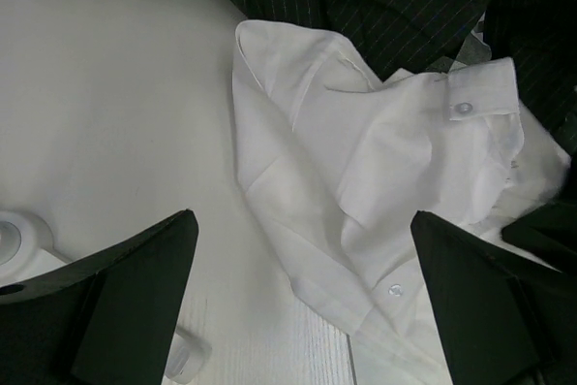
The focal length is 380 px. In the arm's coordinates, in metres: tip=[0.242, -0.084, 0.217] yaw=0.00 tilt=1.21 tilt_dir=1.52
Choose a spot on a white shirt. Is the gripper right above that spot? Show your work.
White shirt: pixel (345, 151)
Where the gripper would land: (273, 270)
Gap right in the image: about 0.044 m
Gap up in the image: about 0.079 m
Image right, in the arm's axes = (cos(yaw), sin(yaw)) = (cos(0.00), sin(0.00)) = (1.000, 0.000)
Image up, in the arm's axes = (-sin(yaw), cos(yaw)) = (0.000, 1.000)
Move = gap right * image right + gap up * image up = 0.044 * (1.000, 0.000) + 0.079 * (0.000, 1.000) = (0.044, 0.079) m
Target = tip + move = (0.242, -0.084) + (0.044, 0.079) = (0.286, -0.005) m
Distance to move = sqrt(0.044^2 + 0.079^2) = 0.090 m
Lined up (within 0.02 m)? 0.090 >= 0.02, so no
